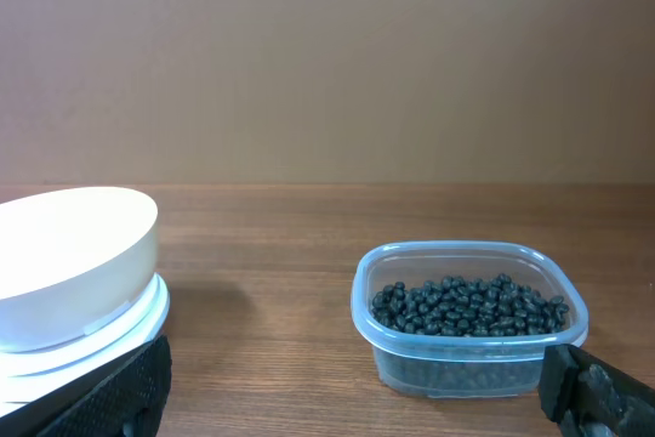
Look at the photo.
Does aligning the hand with the white bowl at 68,243 involve moving right? Write 1 for yes and 0 for no.
0
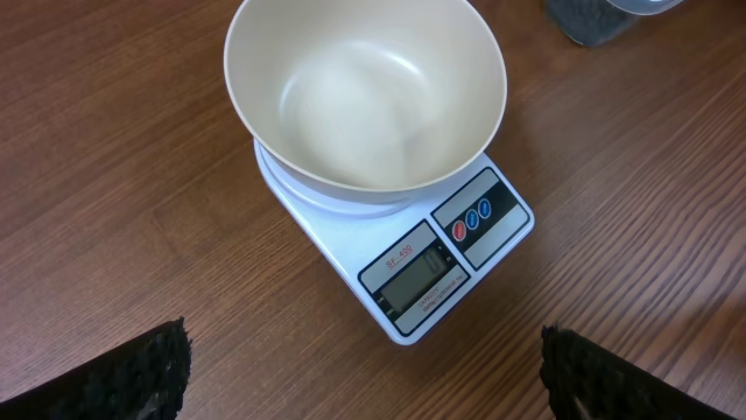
Does aligning the hand with the white scale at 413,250 involve moving right? Write 1 for yes and 0 for no.
1
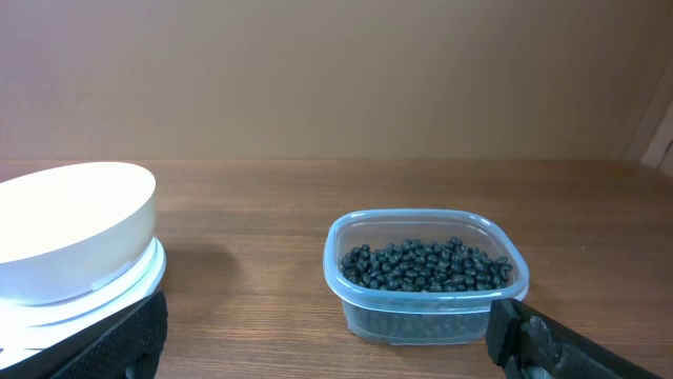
Does aligning the hand with the white bowl at 78,206 involve moving right? Write 1 for yes and 0 for no.
0
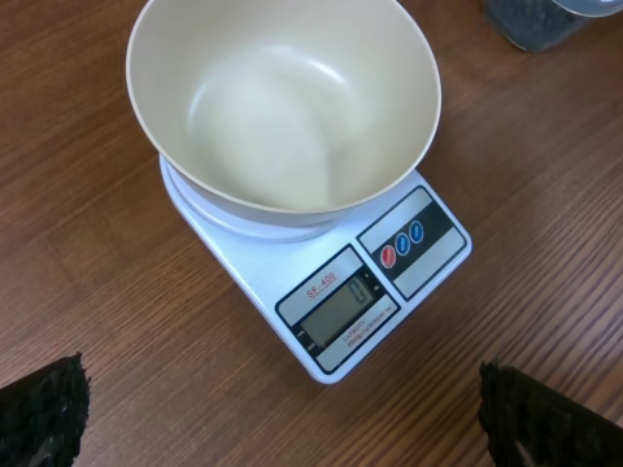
Does aligning the hand with the white scale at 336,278 involve moving right? Write 1 for yes and 0 for no.
1
